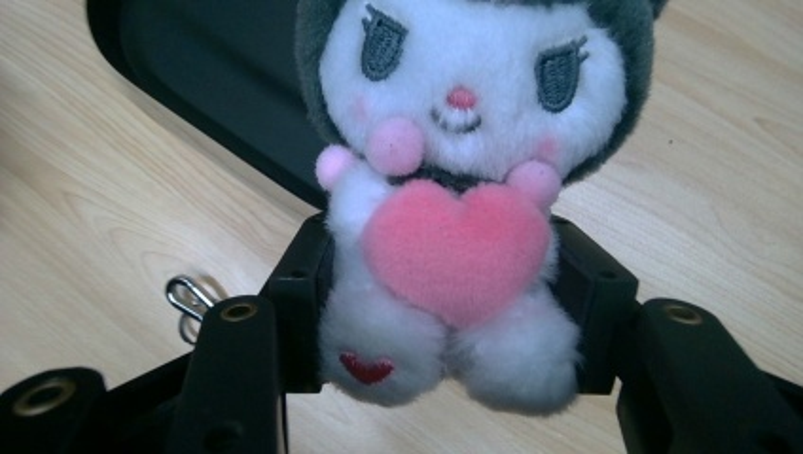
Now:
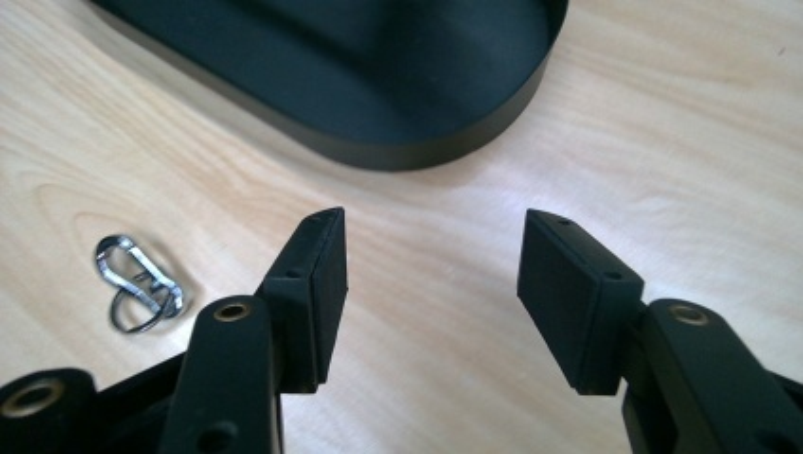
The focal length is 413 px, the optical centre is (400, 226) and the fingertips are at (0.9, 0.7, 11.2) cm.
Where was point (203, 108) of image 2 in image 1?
[232, 170]
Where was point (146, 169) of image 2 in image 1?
[193, 218]
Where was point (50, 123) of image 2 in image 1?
[113, 177]
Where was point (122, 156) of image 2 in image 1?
[173, 207]
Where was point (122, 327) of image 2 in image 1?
[189, 339]
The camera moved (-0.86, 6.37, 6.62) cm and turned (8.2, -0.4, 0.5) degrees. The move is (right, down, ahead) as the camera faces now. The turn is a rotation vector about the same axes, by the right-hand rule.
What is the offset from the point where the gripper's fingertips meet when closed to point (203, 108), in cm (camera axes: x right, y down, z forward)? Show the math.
In image 1: (232, 170)
Lens distortion: small
With the camera's turn undone = (232, 170) rotated by (-8.2, 0.4, -0.5) degrees = (237, 231)
Shift in y = 231 − 108 = 123 px
Pixels from centre = 231 − 226 = 5 px
Depth = (focal length × move down − pixels from centre × move ahead) ÷ shift = (413 × 6.37 − 5 × 6.62) ÷ 123 = (2630.81 − 33.1) ÷ 123 = 2597.71 ÷ 123 = 21.1 cm
Right of the camera = (x − centre x) × depth ÷ focal length = (203 − 400) × 21.1 ÷ 413 = -10.1 cm
Down from the camera = (y − centre y) × depth ÷ focal length = (108 − 226) × 21.1 ÷ 413 = -6.0 cm
Offset = (right, down, depth) − fingertips = (-10.1, -6.0, 21.1) − (0.9, 0.7, 11.2) = (-11.0, -6.7, 9.9) cm
Would closing now pinch that exact spot? no
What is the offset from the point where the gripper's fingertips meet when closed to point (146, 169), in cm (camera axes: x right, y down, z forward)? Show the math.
In image 1: (193, 218)
Lens distortion: small
With the camera's turn undone = (193, 218) rotated by (-8.2, 0.4, -0.5) degrees = (195, 279)
Shift in y = 279 − 169 = 110 px
Pixels from centre = 279 − 226 = 53 px
Depth = (focal length × move down − pixels from centre × move ahead) ÷ shift = (413 × 6.37 − 53 × 6.62) ÷ 110 = (2630.81 − 350.86) ÷ 110 = 2279.95 ÷ 110 = 20.7 cm
Right of the camera = (x − centre x) × depth ÷ focal length = (146 − 400) × 20.7 ÷ 413 = -12.7 cm
Down from the camera = (y − centre y) × depth ÷ focal length = (169 − 226) × 20.7 ÷ 413 = -2.9 cm
Offset = (right, down, depth) − fingertips = (-12.7, -2.9, 20.7) − (0.9, 0.7, 11.2) = (-13.6, -3.6, 9.5) cm
Would closing now pinch that exact spot? no
